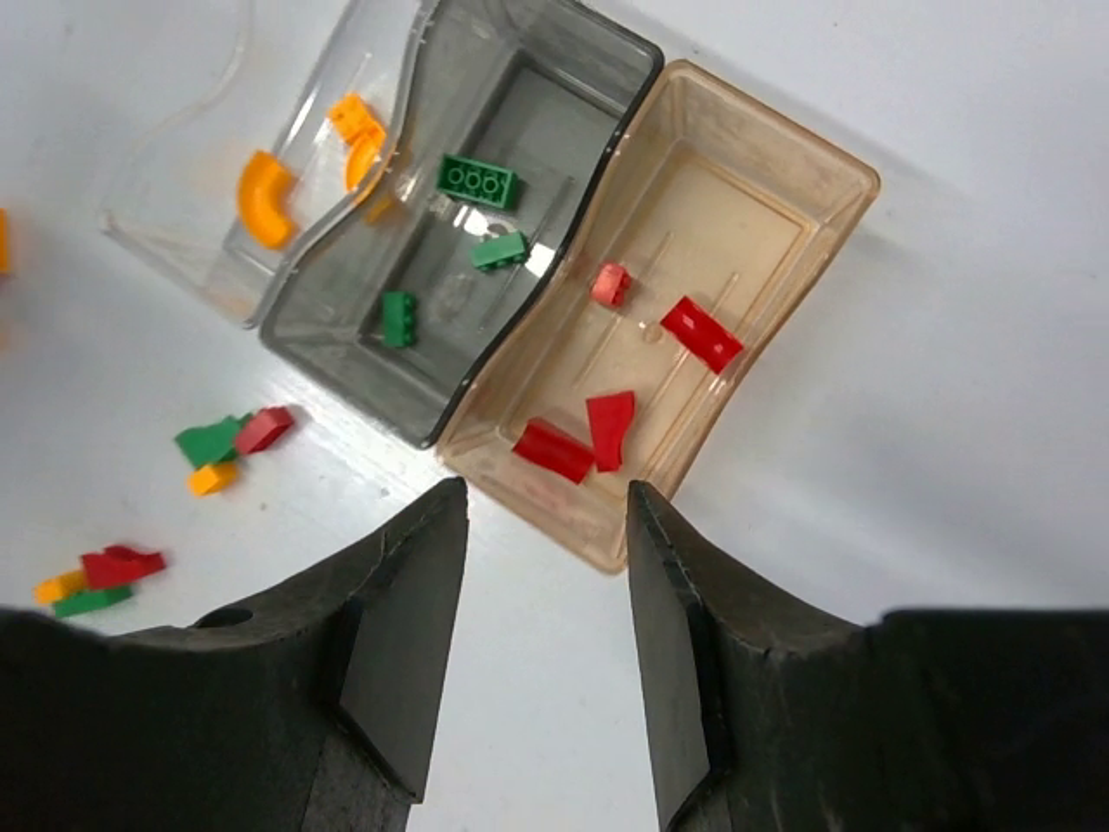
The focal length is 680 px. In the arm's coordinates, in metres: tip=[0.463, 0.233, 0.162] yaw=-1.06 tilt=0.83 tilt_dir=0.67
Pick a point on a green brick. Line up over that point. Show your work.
Green brick: pixel (468, 181)
Spot straight below the gripper: (613, 438)
Gap right in the picture ≈ -0.063 m
Gap up in the picture ≈ 0.109 m
Picture right, in the arm's axes = (cos(yaw), sin(yaw)) = (cos(-1.06), sin(-1.06)) = (0.489, -0.872)
Picture up, in the arm's axes = (-sin(yaw), cos(yaw)) = (0.872, 0.489)
Move = gap right × picture right + gap up × picture up = -0.063 × (0.489, -0.872) + 0.109 × (0.872, 0.489) = (0.064, 0.108) m
Target = tip + move = (0.463, 0.233) + (0.064, 0.108) = (0.527, 0.341) m
Length of the move = √(0.064² + 0.108²) = 0.126 m
Lined up before the move (within 0.02 m)? 0.126 ≥ 0.02, so no
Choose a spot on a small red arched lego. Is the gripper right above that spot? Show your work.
Small red arched lego: pixel (614, 281)
Spot straight below the gripper: (613, 438)
Gap right in the picture ≈ 0.001 m
Gap up in the picture ≈ 0.063 m
Picture right, in the arm's axes = (cos(yaw), sin(yaw)) = (cos(-1.06), sin(-1.06)) = (0.489, -0.872)
Picture up, in the arm's axes = (-sin(yaw), cos(yaw)) = (0.872, 0.489)
Move = gap right × picture right + gap up × picture up = 0.001 × (0.489, -0.872) + 0.063 × (0.872, 0.489) = (0.055, 0.030) m
Target = tip + move = (0.463, 0.233) + (0.055, 0.030) = (0.518, 0.263) m
Length of the move = √(0.055² + 0.030²) = 0.063 m
Lined up (within 0.02 m)? 0.063 ≥ 0.02, so no
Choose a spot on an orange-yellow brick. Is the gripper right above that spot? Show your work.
Orange-yellow brick: pixel (66, 585)
Spot straight below the gripper: (613, 438)
Gap right in the picture ≈ -0.277 m
Gap up in the picture ≈ -0.081 m
Picture right, in the arm's axes = (cos(yaw), sin(yaw)) = (cos(-1.06), sin(-1.06)) = (0.489, -0.872)
Picture up, in the arm's axes = (-sin(yaw), cos(yaw)) = (0.872, 0.489)
Move = gap right × picture right + gap up × picture up = -0.277 × (0.489, -0.872) + (-0.081) × (0.872, 0.489) = (-0.206, 0.202) m
Target = tip + move = (0.463, 0.233) + (-0.206, 0.202) = (0.257, 0.435) m
Length of the move = √((-0.206)² + 0.202²) = 0.289 m
Lined up (within 0.02 m)? 0.289 ≥ 0.02, so no
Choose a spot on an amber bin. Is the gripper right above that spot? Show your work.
Amber bin: pixel (725, 207)
Spot straight below the gripper: (613, 438)
Gap right in the picture ≈ 0.045 m
Gap up in the picture ≈ 0.096 m
Picture right, in the arm's axes = (cos(yaw), sin(yaw)) = (cos(-1.06), sin(-1.06)) = (0.489, -0.872)
Picture up, in the arm's axes = (-sin(yaw), cos(yaw)) = (0.872, 0.489)
Move = gap right × picture right + gap up × picture up = 0.045 × (0.489, -0.872) + 0.096 × (0.872, 0.489) = (0.106, 0.008) m
Target = tip + move = (0.463, 0.233) + (0.106, 0.008) = (0.569, 0.241) m
Length of the move = √(0.106² + 0.008²) = 0.106 m
Lined up (within 0.02 m)? 0.106 ≥ 0.02, so no
